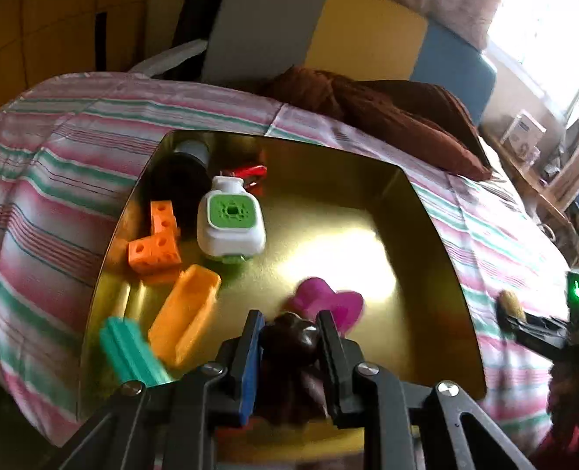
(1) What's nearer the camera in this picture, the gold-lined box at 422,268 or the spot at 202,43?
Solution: gold-lined box at 422,268
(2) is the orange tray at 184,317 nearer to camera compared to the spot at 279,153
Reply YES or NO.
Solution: YES
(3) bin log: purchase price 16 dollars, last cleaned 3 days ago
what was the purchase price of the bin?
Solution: The bin's purchase price was 16 dollars.
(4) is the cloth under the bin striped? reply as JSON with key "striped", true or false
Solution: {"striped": true}
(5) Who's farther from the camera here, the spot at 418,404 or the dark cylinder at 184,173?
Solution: dark cylinder at 184,173
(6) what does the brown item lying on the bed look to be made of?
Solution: soft fabric
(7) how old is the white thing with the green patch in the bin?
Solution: Can't tell its age from a photo.
